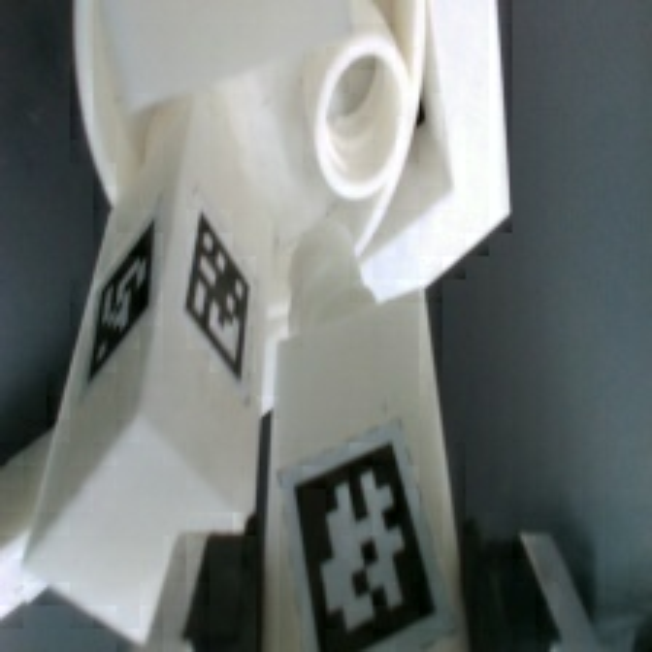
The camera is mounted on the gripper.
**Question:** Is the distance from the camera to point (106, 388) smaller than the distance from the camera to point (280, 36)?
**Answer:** Nope.

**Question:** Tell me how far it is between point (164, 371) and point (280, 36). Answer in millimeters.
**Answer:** ~54 millimeters.

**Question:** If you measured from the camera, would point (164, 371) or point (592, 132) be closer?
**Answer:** Point (164, 371).

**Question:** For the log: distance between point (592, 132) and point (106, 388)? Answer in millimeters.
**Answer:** ~208 millimeters.

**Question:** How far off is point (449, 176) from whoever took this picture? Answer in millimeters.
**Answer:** ~168 millimeters.

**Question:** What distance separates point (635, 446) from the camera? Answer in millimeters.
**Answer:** ~320 millimeters.

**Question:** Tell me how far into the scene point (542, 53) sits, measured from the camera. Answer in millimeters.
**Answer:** ~189 millimeters.

